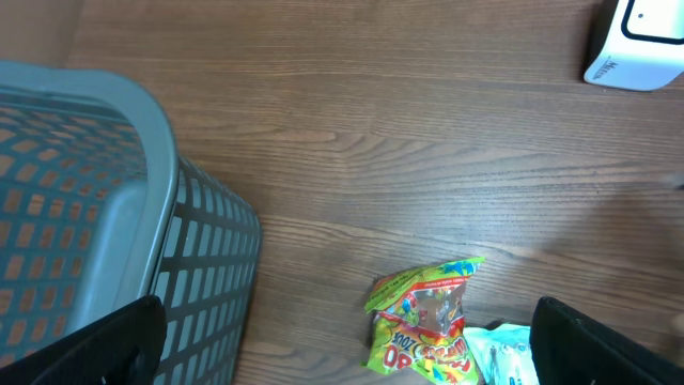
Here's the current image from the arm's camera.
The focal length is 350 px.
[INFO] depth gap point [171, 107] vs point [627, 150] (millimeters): 110
